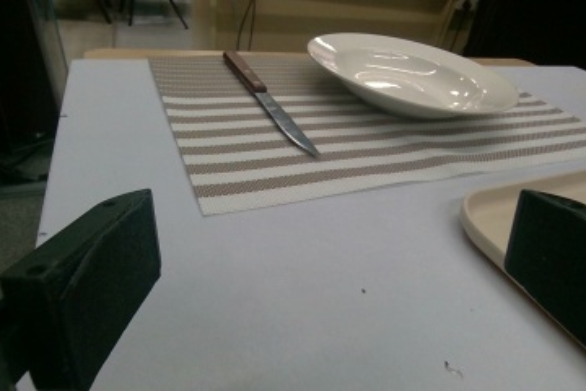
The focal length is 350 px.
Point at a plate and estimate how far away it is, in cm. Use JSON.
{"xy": [412, 79], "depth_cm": 40.5}
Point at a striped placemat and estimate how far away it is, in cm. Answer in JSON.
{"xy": [381, 150], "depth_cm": 28.0}
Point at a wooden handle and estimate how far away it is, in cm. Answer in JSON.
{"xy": [235, 62], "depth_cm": 36.8}
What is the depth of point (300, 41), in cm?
161.7
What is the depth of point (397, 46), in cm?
43.3
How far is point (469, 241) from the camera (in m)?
0.21
